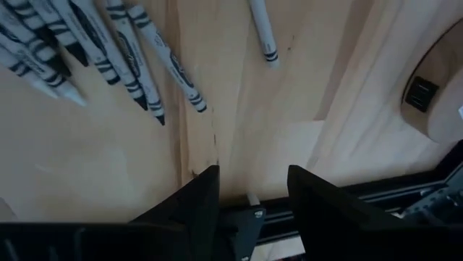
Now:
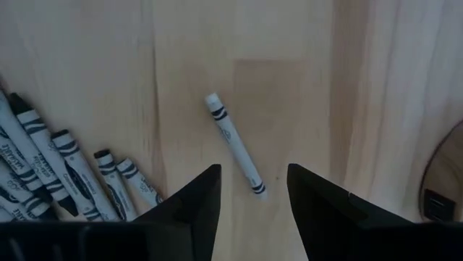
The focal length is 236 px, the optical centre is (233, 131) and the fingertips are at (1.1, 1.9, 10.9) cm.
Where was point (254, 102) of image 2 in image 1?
out of view
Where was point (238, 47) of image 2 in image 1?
out of view
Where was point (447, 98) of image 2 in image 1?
out of view
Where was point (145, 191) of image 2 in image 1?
[159, 45]
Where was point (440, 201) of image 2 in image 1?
[426, 86]
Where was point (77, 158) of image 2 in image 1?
out of view
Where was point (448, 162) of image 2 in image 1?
[449, 48]
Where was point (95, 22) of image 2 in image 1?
out of view
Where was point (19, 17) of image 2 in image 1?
out of view
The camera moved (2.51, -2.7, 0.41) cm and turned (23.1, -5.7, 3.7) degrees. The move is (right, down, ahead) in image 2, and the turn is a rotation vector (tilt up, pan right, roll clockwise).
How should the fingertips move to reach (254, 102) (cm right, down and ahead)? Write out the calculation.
In image 1: out of view, so can't triangulate
Estimated depth ≈ 15.6 cm
Right of the camera = (x - centre x) · depth / focal length = (254 - 233) · 15.6 / 236 = 1.4 cm
Down from the camera = (y - centre y) · depth / focal length = (102 - 131) · 15.6 / 236 = -1.9 cm
From the fingertips = (right, down, depth) - fingertips = (1.4, -1.9, 15.6) - (1.1, 1.9, 10.9) = (0.3, -3.8, 4.7) cm
Is that point where the fingertips would close? no
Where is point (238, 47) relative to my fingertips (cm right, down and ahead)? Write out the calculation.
In image 1: out of view, so can't triangulate
Estimated depth ≈ 14.5 cm
Right of the camera = (x - centre x) · depth / focal length = (238 - 233) · 14.5 / 236 = 0.3 cm
Down from the camera = (y - centre y) · depth / focal length = (47 - 131) · 14.5 / 236 = -5.2 cm
From the fingertips = (right, down, depth) - fingertips = (0.3, -5.2, 14.5) - (1.1, 1.9, 10.9) = (-0.8, -7.1, 3.6) cm
Is that point where the fingertips would close? no
